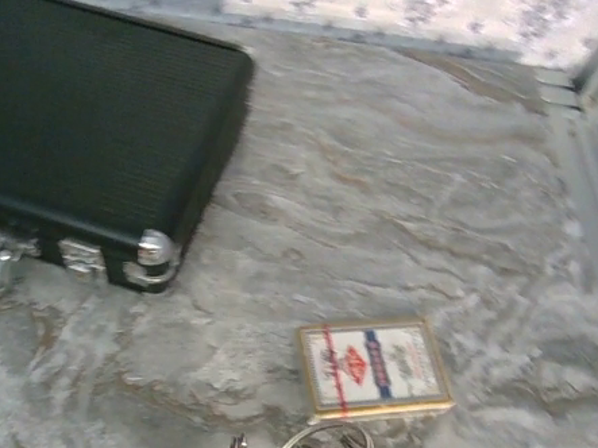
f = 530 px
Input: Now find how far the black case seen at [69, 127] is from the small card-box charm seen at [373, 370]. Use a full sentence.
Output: The direct distance between the small card-box charm seen at [373, 370] and the black case seen at [69, 127] works out to 0.249 m.
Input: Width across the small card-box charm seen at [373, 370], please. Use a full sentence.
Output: A grasp on the small card-box charm seen at [373, 370] requires a jaw opening of about 0.062 m.
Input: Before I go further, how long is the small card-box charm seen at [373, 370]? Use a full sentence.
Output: Tip to tip, the small card-box charm seen at [373, 370] measures about 0.087 m.
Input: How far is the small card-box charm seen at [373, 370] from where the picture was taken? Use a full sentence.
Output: The photo places the small card-box charm seen at [373, 370] at a depth of 0.325 m.
